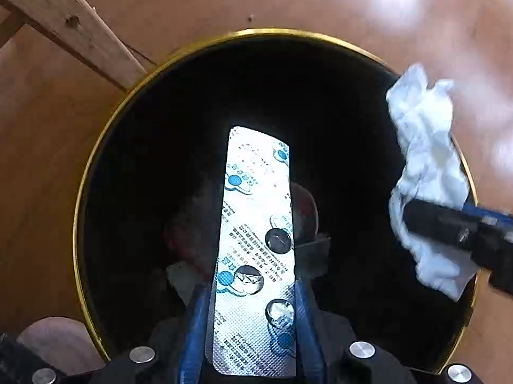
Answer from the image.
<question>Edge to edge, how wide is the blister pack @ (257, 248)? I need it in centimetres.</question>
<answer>around 3.0 cm</answer>
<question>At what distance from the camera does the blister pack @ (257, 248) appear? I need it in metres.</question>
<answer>around 0.128 m</answer>
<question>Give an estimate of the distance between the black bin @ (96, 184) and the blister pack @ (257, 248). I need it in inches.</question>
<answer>around 3.5 in</answer>
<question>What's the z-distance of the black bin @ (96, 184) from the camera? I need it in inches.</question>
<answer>around 6.1 in</answer>
